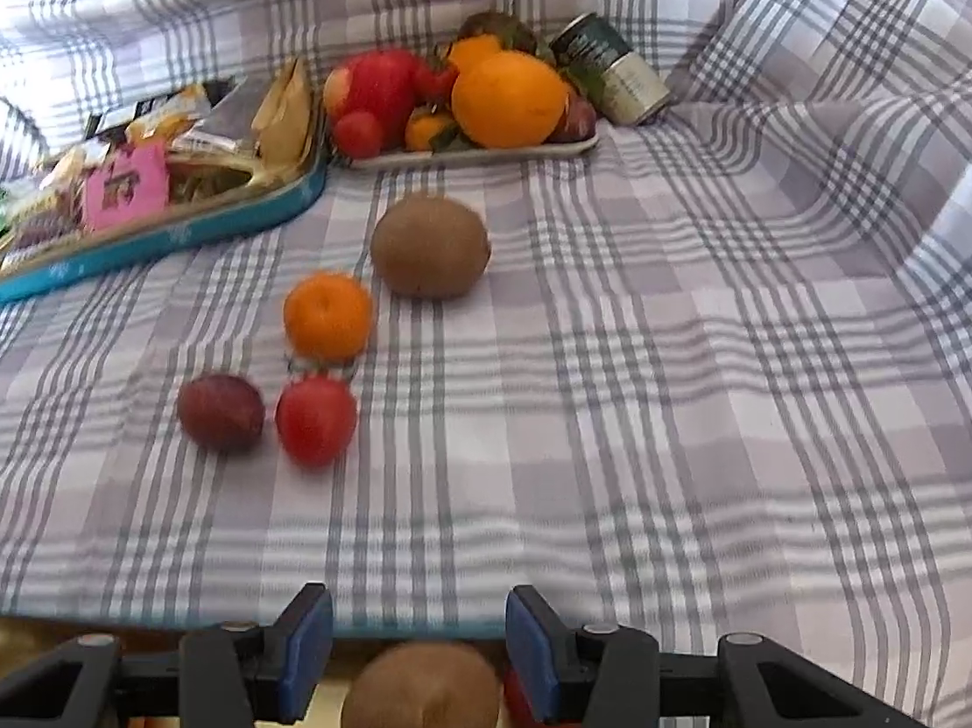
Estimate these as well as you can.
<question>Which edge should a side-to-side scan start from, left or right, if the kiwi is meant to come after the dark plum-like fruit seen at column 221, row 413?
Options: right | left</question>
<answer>left</answer>
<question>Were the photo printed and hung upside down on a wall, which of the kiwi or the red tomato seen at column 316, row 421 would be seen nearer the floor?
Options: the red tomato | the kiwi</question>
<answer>the red tomato</answer>
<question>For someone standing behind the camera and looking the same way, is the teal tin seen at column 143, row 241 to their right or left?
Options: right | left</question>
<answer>left</answer>
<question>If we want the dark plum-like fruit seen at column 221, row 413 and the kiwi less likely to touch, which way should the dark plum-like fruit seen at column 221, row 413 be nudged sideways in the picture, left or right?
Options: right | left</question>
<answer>left</answer>
